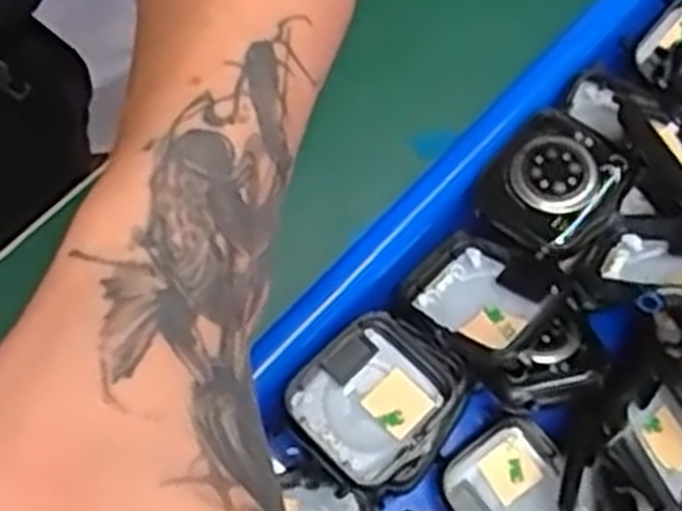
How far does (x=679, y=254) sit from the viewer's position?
11.27 inches

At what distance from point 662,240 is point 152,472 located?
0.182m

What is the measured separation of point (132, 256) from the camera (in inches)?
7.63

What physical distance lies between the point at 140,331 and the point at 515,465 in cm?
14.9

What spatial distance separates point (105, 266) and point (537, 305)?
140 mm

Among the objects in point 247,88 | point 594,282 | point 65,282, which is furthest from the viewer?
point 594,282

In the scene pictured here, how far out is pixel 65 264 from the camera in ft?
0.634

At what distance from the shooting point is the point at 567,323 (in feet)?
0.941

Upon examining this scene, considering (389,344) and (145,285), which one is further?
(389,344)

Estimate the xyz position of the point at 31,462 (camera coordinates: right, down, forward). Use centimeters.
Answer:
(-5.4, 3.6, 16.7)

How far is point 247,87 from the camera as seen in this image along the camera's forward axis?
227mm

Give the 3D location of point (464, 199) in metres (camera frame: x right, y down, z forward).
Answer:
(0.037, -0.017, 0.288)

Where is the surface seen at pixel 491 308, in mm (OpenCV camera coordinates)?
(45, 16, 287)

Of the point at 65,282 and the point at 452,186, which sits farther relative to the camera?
the point at 452,186

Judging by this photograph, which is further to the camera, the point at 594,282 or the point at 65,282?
the point at 594,282

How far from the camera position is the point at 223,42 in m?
0.231

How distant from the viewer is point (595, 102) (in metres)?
0.312

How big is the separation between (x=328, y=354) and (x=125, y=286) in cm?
9.7

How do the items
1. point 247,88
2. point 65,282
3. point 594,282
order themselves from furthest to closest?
point 594,282 > point 247,88 > point 65,282

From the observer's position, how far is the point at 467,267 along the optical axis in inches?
11.69

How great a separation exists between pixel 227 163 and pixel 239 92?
2.0 centimetres

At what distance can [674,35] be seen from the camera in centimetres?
33.2
